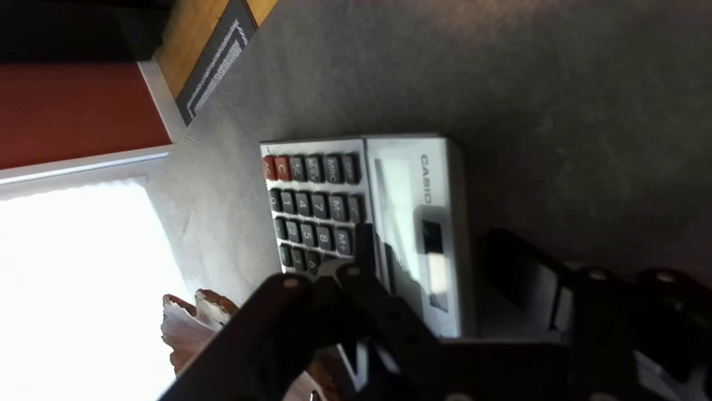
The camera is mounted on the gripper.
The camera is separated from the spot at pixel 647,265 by thirteen centimetres.
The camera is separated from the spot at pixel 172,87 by two hundred ten centimetres.
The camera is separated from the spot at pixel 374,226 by eighteen centimetres.
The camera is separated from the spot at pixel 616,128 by thirteen centimetres.
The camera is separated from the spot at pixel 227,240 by thirty-two centimetres.
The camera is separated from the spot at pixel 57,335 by one hundred sixty-three centimetres.
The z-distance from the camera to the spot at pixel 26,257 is one hundred sixty-six centimetres.
